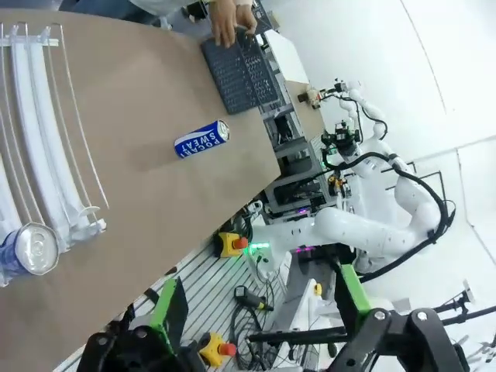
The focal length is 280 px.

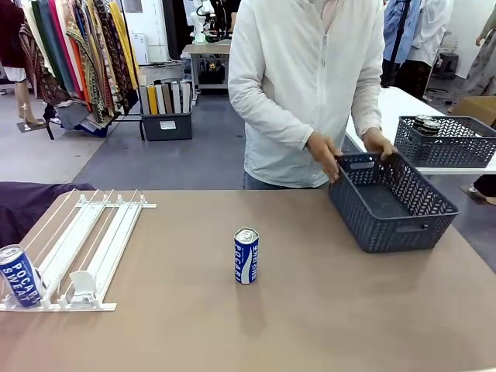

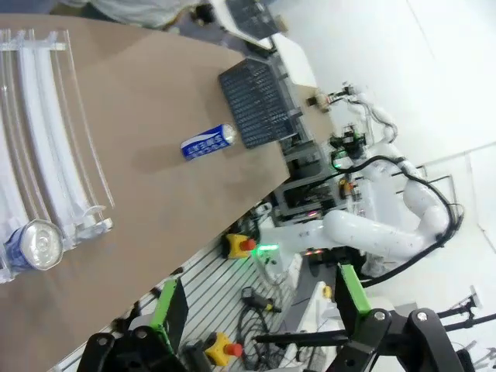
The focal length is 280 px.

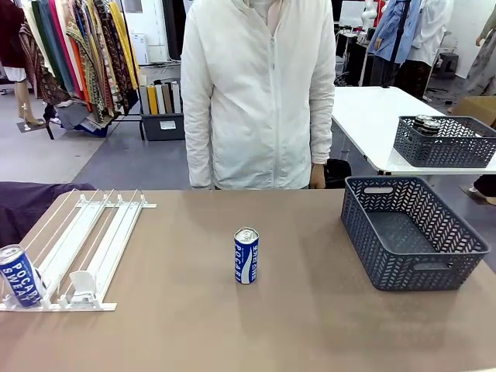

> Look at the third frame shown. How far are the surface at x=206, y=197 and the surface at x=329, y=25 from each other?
403.2 centimeters
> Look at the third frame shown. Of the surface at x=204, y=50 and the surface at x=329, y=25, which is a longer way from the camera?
the surface at x=329, y=25
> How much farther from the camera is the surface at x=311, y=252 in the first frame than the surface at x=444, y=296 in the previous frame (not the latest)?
152.1 centimeters
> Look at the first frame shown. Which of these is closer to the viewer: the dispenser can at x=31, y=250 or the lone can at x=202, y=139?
the dispenser can
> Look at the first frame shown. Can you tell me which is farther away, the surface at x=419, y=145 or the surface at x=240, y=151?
the surface at x=419, y=145
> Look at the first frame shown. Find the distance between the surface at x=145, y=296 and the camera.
63.3 centimeters
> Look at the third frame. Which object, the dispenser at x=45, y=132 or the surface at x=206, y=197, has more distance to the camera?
the surface at x=206, y=197
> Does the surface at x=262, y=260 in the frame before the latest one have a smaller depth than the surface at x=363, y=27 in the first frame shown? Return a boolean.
true
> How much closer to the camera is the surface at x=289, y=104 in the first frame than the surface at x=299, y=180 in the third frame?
38.8 centimeters
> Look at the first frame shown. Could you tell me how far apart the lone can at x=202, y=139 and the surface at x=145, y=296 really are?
40.7 centimeters
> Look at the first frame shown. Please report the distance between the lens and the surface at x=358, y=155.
113.3 centimeters
